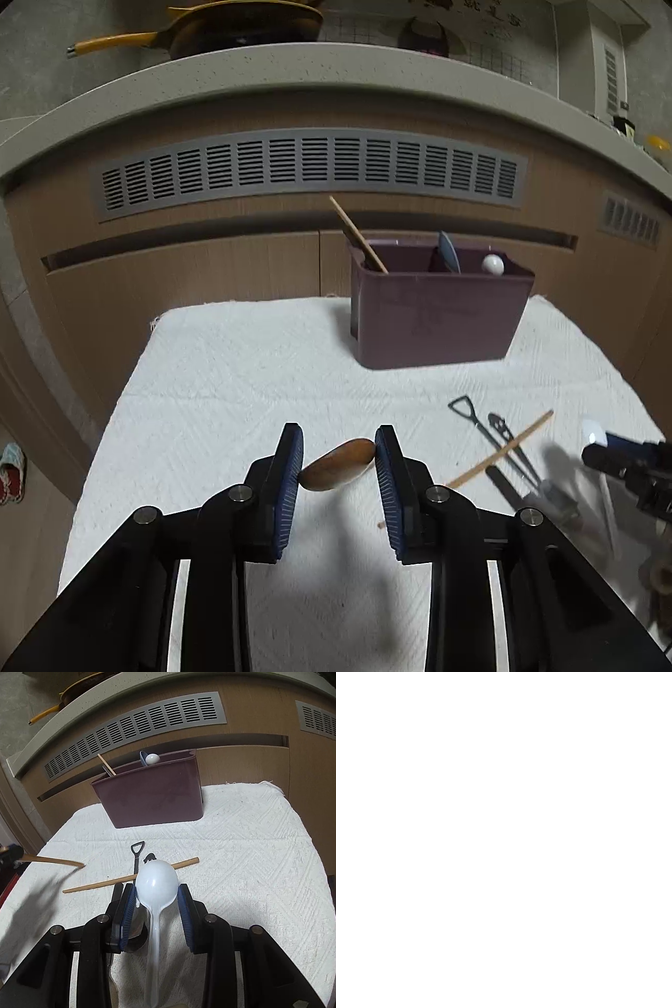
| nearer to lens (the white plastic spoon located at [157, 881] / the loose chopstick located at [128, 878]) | The white plastic spoon. |
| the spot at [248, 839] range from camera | 19.7 cm. |
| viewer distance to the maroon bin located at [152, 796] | 24.6 cm. |
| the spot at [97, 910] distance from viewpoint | 16.7 cm. |
